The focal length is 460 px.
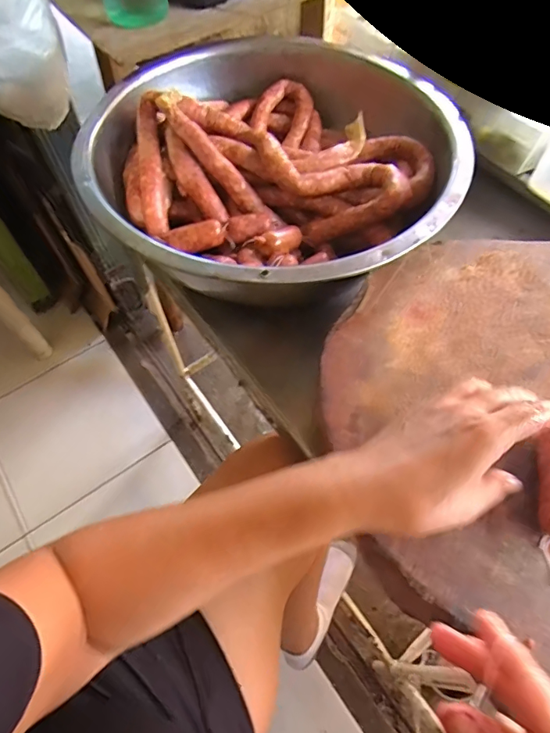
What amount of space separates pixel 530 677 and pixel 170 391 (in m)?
1.196

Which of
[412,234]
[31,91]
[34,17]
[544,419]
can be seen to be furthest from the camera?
[31,91]

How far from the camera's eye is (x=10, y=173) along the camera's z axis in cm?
111.4

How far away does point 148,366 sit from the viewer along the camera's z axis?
1.320 meters

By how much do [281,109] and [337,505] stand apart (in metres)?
0.619

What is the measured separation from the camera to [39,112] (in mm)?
750

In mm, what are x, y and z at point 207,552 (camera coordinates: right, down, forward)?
(-45, 123, 307)

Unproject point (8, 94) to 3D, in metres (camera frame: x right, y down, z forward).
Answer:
(-0.401, -0.410, 0.697)

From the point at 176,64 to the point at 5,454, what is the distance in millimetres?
1029

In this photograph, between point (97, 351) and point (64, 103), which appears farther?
point (97, 351)

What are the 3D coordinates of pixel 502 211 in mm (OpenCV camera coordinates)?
(315, -215, 641)

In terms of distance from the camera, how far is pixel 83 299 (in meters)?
1.418

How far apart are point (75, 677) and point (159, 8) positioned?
31.89 inches

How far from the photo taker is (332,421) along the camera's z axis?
392mm

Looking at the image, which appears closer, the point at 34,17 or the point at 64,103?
the point at 34,17

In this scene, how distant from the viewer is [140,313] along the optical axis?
1.318 meters

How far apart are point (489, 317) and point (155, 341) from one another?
1031 millimetres

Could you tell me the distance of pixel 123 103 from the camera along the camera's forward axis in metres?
0.623

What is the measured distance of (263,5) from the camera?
28.03 inches

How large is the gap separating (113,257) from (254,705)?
42.34 inches

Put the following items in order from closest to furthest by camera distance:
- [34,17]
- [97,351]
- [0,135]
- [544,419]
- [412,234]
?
[544,419]
[412,234]
[34,17]
[0,135]
[97,351]

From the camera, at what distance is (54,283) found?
4.491 ft

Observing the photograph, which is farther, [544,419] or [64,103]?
[64,103]
